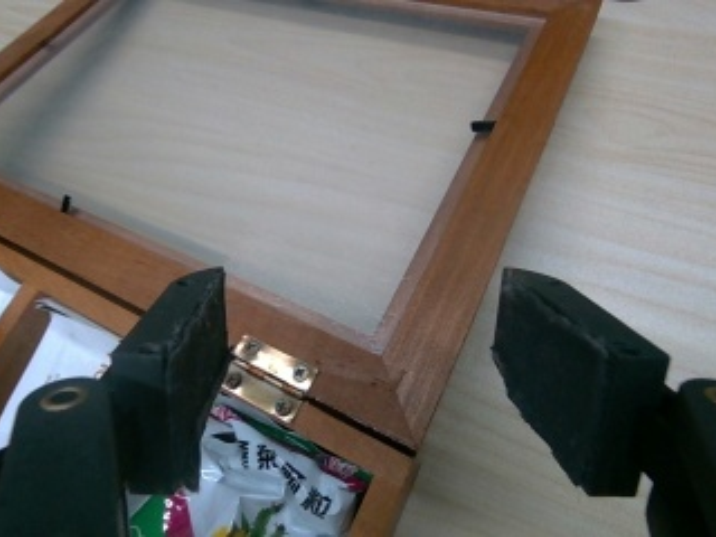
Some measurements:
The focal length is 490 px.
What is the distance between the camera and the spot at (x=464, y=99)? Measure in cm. About 21.3 cm from the camera.
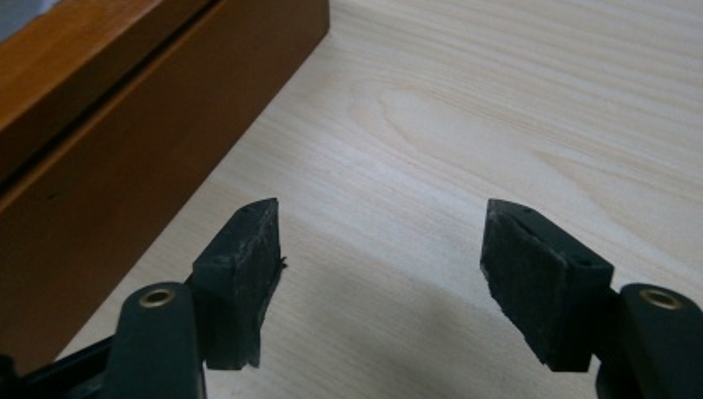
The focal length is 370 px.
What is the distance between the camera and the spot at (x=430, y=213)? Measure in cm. About 13.6 cm from the camera.
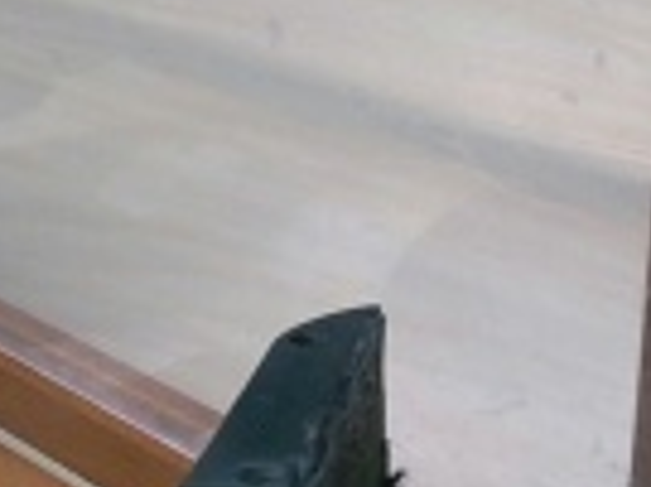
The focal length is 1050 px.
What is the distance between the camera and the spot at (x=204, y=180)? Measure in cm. About 11.7 cm from the camera.
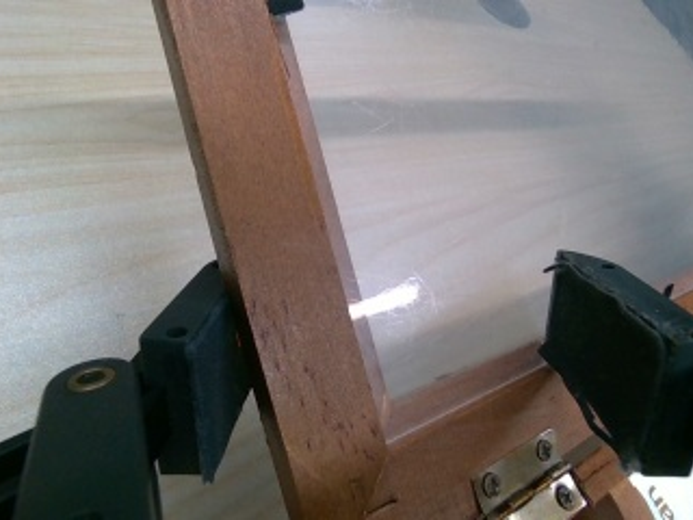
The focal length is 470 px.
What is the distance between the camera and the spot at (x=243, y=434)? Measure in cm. About 11.9 cm from the camera.
